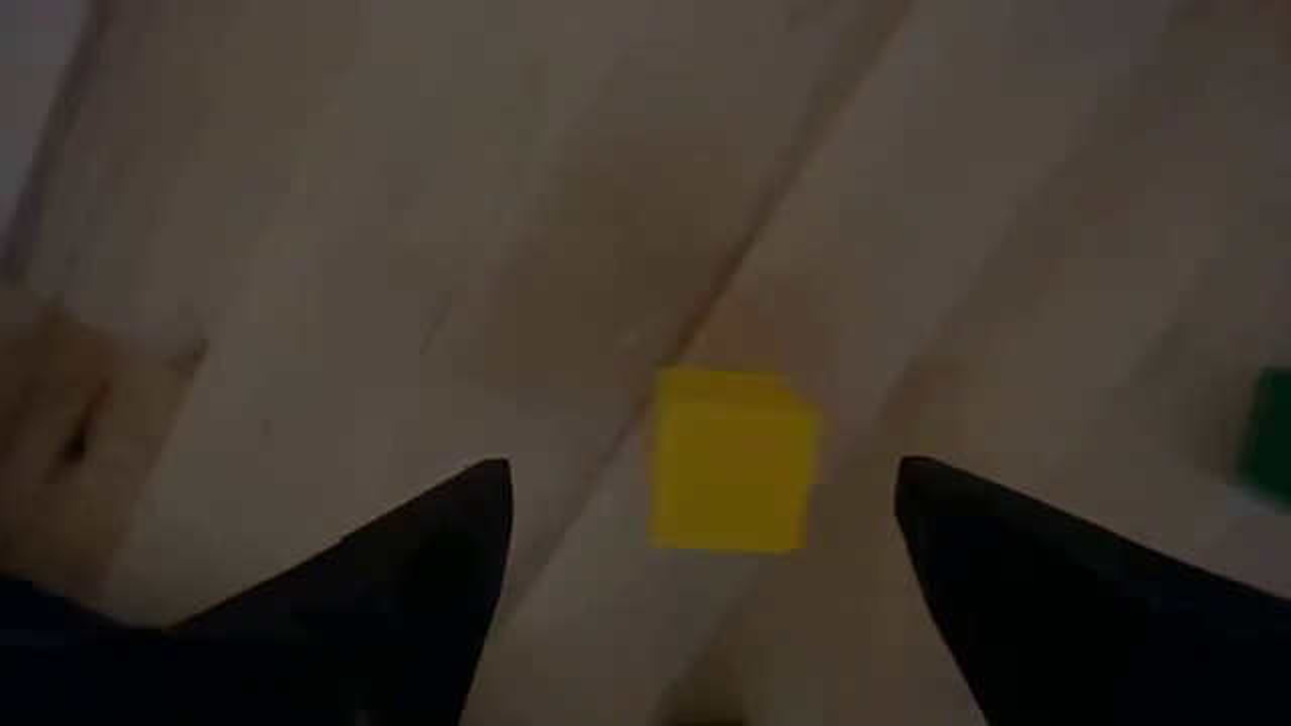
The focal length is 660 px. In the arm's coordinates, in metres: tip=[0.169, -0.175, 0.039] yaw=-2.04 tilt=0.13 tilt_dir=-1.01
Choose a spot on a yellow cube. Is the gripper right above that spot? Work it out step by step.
Yellow cube: pixel (735, 458)
Going straight down, the gripper lands at: (700, 458)
Error right in the picture ≈ 0.006 m
Error up in the picture ≈ 0.000 m
Picture right, in the arm's axes = (cos(yaw), sin(yaw)) = (cos(-2.04), sin(-2.04)) = (-0.452, -0.892)
Picture up, in the arm's axes = (-sin(yaw), cos(yaw)) = (0.892, -0.452)
Move = error right × picture right + error up × picture up = 0.006 × (-0.452, -0.892) + 0.000 × (0.892, -0.452) = (-0.003, -0.005) m
Goal = tip + move = (0.169, -0.175) + (-0.003, -0.005) = (0.166, -0.180) m
Distance to move = √((-0.003)² + (-0.005)²) = 0.006 m
Lined up (within 0.02 m)? 0.006 < 0.02, so yes
